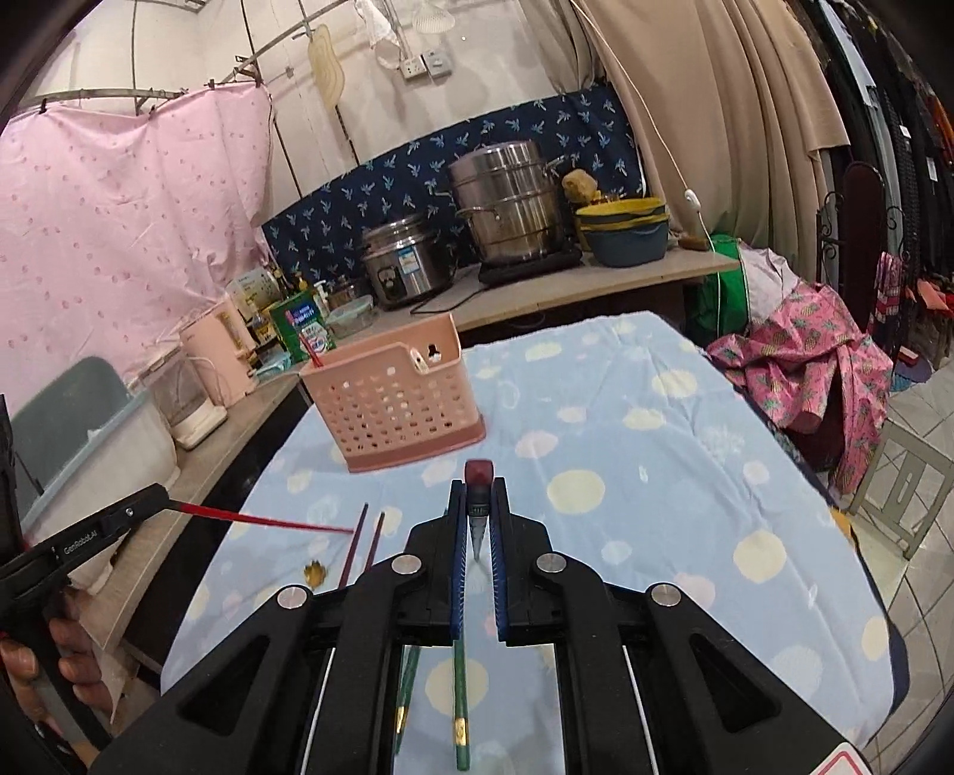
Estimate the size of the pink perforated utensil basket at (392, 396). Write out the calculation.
Actual size ≈ 15.9 cm
Edges: (373, 336), (413, 461)
Apparent size = √((413 - 373)² + (461 - 336)²) = 131 px
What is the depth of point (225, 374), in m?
0.760
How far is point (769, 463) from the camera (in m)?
0.262
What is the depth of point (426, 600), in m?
0.067
